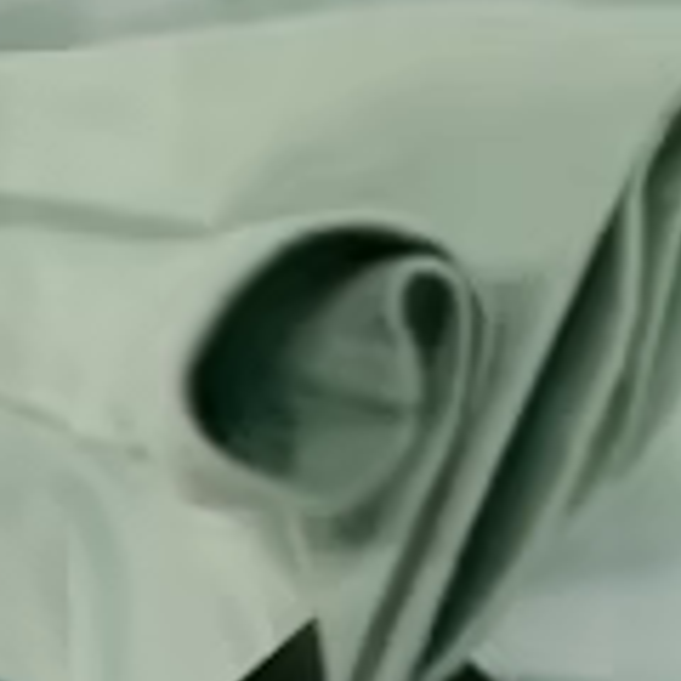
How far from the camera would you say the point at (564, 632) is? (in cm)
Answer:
That's 26.8 cm.
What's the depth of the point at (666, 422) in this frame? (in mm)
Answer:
241 mm or so.
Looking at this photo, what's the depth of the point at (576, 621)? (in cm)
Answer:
That's 26.6 cm.
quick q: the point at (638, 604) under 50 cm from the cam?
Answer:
yes
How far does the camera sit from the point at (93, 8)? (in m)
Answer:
Roughly 0.296 m.
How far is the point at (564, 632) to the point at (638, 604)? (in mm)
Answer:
About 19 mm.
